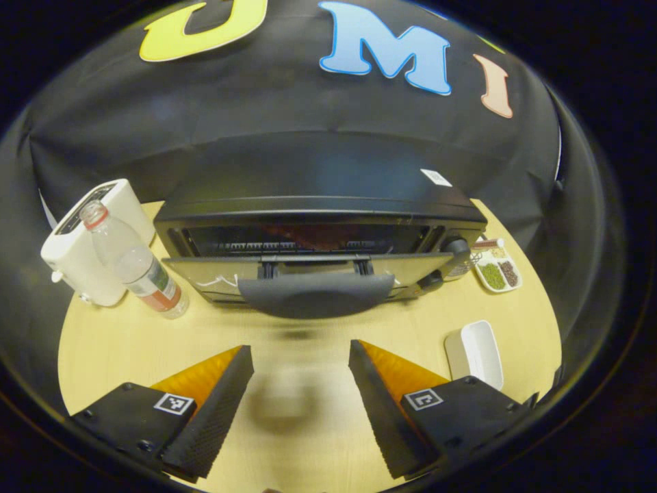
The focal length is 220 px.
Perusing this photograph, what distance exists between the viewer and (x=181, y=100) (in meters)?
0.313

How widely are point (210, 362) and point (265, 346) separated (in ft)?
0.489

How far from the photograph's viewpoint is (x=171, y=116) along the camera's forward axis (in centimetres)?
33.6

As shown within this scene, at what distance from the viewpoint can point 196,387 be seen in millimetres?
71

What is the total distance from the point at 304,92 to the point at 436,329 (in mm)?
583

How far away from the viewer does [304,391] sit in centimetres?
19.9

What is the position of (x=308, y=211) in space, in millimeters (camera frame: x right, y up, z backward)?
(-15, 29, -160)

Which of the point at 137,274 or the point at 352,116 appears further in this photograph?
the point at 352,116

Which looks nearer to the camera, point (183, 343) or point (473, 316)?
point (183, 343)

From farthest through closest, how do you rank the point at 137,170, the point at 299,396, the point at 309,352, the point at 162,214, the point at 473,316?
the point at 137,170 > the point at 473,316 > the point at 309,352 > the point at 299,396 > the point at 162,214

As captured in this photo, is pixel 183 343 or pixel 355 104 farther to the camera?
pixel 355 104

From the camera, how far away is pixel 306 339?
0.821 ft

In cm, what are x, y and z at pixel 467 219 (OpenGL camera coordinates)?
(13.9, 3.0, -18.3)

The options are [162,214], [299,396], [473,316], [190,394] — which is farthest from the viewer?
[473,316]

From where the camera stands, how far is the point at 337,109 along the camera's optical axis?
17.09 inches

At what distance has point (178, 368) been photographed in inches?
7.40

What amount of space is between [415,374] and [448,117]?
0.699 m

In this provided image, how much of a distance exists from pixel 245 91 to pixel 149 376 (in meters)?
0.633

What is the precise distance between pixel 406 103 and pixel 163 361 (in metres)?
0.772

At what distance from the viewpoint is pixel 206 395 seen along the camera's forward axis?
67mm

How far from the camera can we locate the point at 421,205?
0.184 metres

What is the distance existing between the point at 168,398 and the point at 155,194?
0.693 metres

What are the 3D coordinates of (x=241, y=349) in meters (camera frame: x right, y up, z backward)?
(-0.056, -0.080, -0.125)
